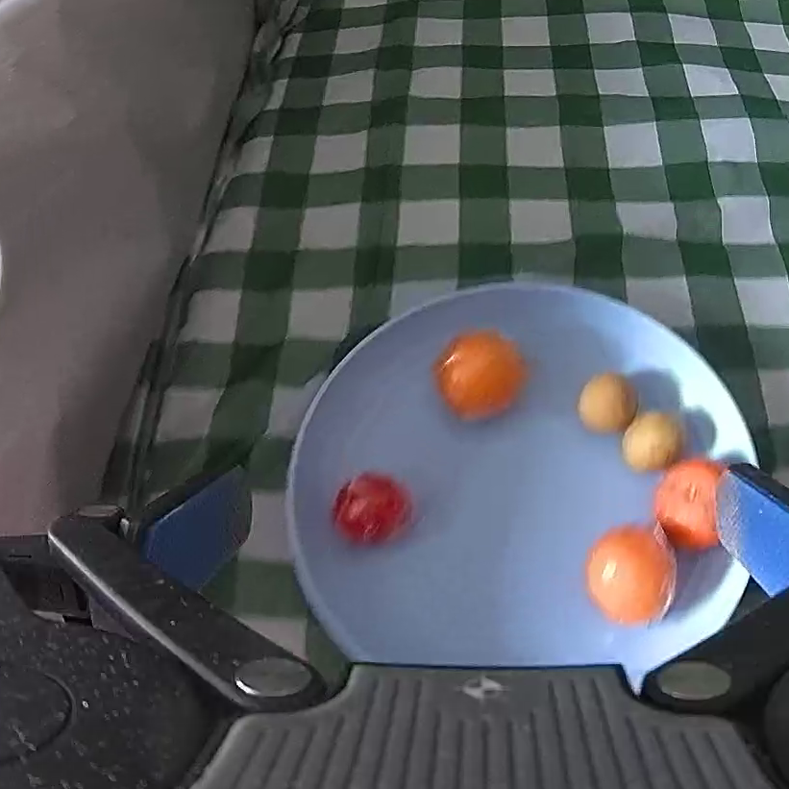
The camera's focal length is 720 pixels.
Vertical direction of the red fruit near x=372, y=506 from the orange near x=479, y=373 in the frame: down
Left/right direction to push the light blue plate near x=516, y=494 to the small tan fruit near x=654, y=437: right.
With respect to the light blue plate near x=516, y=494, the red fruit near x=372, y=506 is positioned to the left in the frame.
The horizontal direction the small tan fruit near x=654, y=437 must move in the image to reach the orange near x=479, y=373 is left.
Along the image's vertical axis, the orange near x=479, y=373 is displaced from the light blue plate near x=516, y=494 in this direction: up.
